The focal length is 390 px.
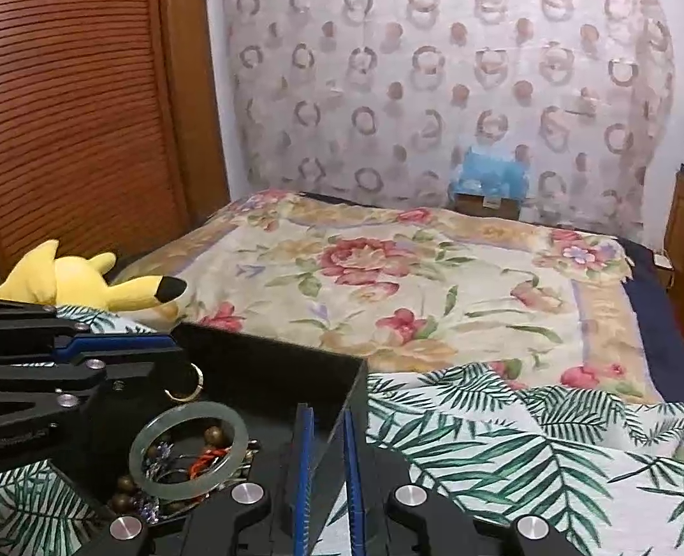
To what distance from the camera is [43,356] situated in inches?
5.45

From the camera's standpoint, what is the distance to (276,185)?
227.2cm

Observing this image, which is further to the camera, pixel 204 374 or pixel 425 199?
pixel 425 199

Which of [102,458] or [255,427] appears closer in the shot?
[102,458]

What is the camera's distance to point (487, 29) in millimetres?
1486

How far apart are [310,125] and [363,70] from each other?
0.43 meters

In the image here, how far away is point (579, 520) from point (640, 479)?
55 millimetres

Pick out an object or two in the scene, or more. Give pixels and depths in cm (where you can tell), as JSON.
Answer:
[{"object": "black open box", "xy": [280, 363], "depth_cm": 21.5}, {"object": "small gold ring", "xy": [185, 386]}, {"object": "palm-leaf cloth", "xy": [522, 465], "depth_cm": 18.9}, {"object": "pale green bangle", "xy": [189, 453]}, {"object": "yellow plush toy", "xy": [82, 280], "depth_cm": 63.2}, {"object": "slatted wardrobe doors", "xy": [44, 83], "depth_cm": 70.7}]

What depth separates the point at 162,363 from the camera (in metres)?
0.16

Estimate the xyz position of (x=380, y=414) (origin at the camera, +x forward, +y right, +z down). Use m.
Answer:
(0.234, 0.024, 0.084)

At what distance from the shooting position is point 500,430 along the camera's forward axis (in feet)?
0.69

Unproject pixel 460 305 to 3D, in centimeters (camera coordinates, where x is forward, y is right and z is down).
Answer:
(85.2, 26.5, 5.7)

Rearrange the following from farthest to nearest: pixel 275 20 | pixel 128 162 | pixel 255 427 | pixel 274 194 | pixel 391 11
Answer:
1. pixel 275 20
2. pixel 391 11
3. pixel 274 194
4. pixel 128 162
5. pixel 255 427

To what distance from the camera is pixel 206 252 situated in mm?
1059

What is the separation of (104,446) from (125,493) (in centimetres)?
2.9

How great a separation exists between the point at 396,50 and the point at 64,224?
1.61 metres

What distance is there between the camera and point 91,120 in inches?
35.07

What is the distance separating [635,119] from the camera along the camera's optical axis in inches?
52.85
